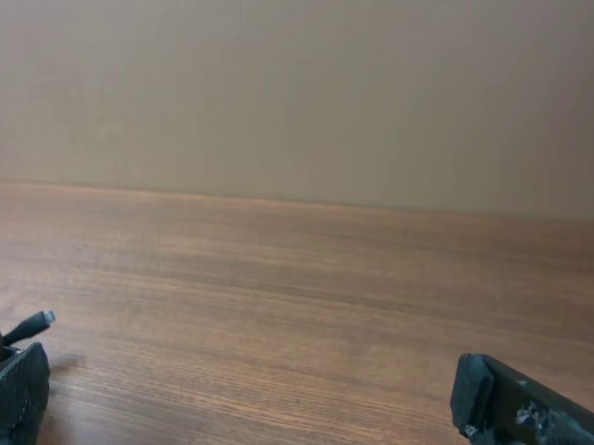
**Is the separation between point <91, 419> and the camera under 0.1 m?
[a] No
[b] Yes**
a

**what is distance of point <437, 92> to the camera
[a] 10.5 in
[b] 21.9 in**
b

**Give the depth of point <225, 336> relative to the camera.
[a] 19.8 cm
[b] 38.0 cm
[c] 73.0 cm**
b

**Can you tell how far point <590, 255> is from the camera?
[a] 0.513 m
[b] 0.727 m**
a

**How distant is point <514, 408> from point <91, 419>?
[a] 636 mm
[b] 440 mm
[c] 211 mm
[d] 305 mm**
d

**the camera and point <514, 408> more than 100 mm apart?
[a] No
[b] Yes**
a

